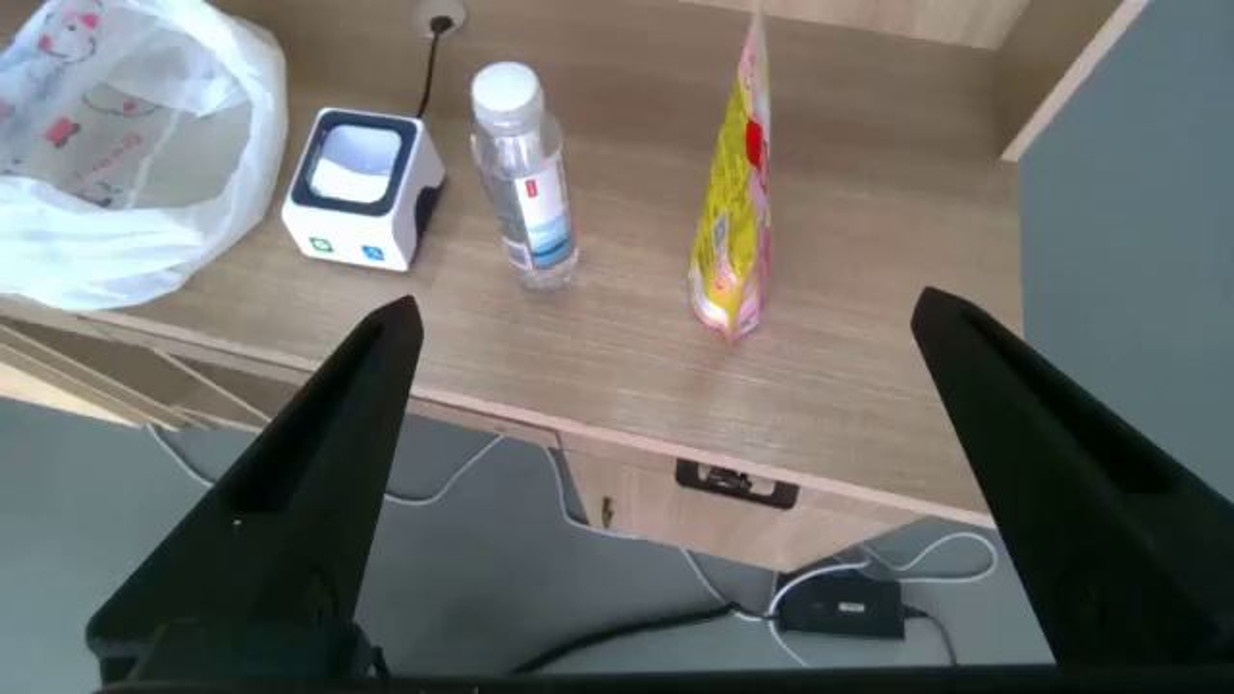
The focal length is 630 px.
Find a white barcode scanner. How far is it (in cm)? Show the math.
Pixel: (371, 172)
Edge pixels: (338, 260), (393, 116)
Size in the image = √((393 − 338)² + (260 − 116)²) = 154 px
Actual size ≈ 12.6 cm
Distance = focal length × actual size ÷ size in the image = 630 × 12.6 ÷ 154 = 51.5 cm
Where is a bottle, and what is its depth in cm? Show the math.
Pixel: (515, 135)
Edge pixels: (482, 182), (563, 171)
Size in the image = √((563 − 482)² + (182 − 171)²) = 82 px
Actual size ≈ 5.0 cm
Distance = focal length × actual size ÷ size in the image = 630 × 5.0 ÷ 82 = 38.4 cm
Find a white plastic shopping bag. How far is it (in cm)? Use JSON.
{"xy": [143, 80], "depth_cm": 61.2}
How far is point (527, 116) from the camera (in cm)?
35.4
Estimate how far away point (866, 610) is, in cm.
112.1
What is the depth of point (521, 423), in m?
0.554
